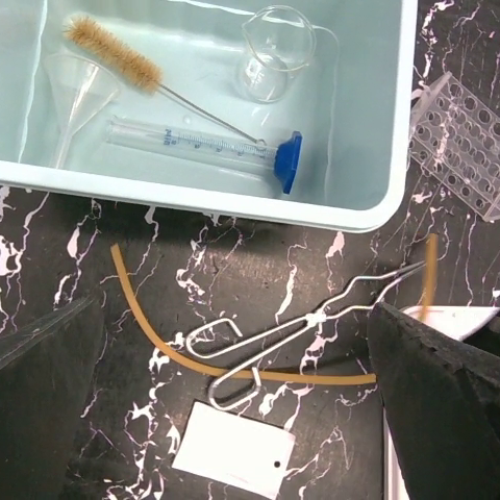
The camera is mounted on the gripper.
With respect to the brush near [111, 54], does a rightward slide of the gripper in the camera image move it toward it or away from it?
away from it
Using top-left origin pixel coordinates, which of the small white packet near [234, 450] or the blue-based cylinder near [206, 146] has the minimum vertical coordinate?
the blue-based cylinder
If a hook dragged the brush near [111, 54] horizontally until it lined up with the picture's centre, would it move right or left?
right
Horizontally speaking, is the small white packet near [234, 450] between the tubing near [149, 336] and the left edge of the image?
no
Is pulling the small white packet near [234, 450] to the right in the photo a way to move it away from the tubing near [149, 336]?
yes
